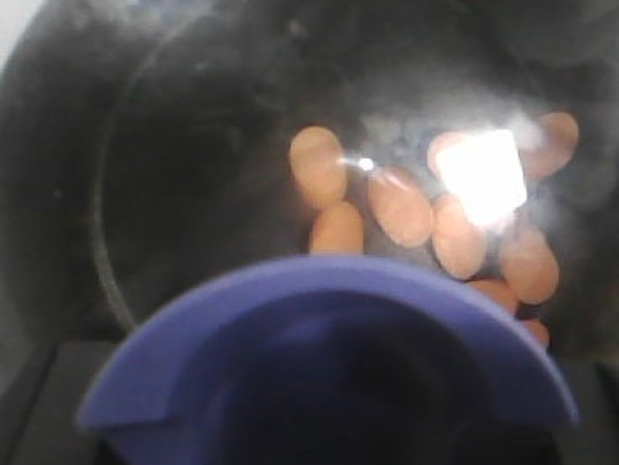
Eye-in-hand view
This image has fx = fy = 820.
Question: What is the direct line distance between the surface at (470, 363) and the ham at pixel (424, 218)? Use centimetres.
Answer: Approximately 16.4 cm.

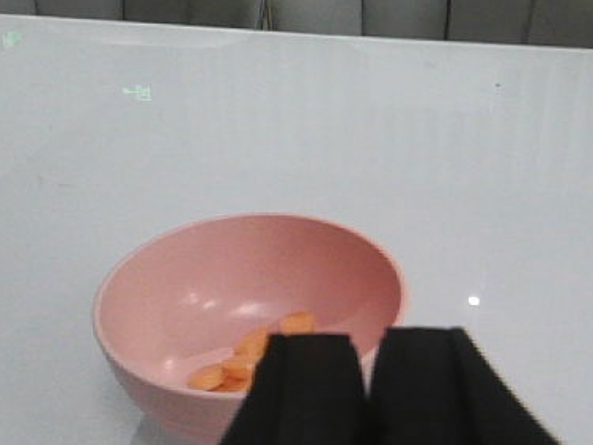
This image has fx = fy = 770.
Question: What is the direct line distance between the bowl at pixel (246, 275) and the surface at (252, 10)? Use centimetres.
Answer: Approximately 72.4 cm.

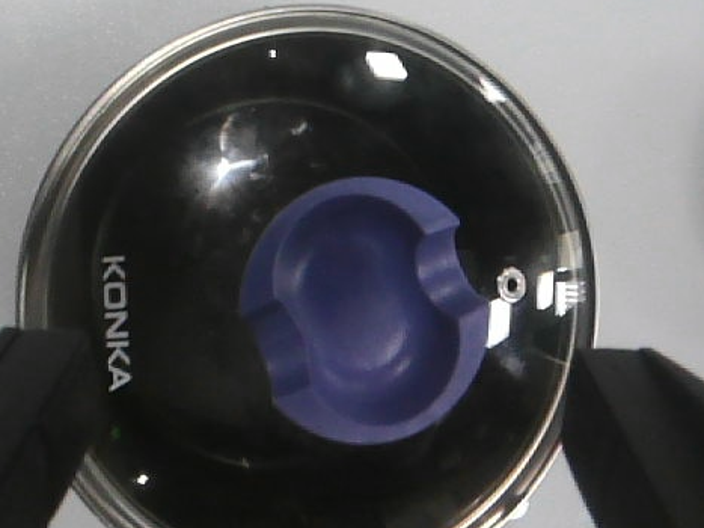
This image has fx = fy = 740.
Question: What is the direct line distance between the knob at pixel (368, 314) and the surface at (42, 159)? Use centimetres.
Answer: Approximately 17.4 cm.

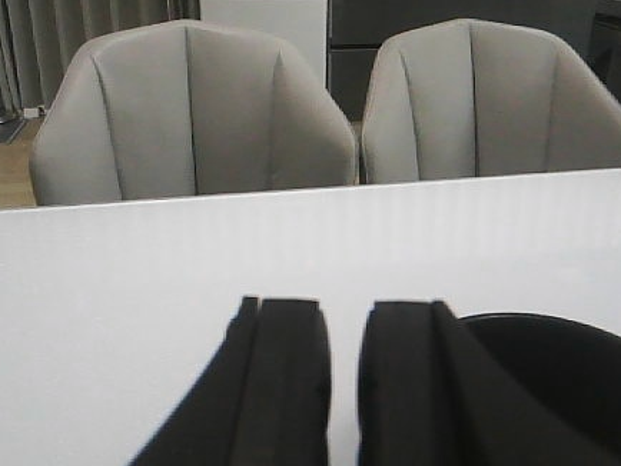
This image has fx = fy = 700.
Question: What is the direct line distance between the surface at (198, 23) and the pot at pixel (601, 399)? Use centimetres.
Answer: Approximately 92.4 cm.

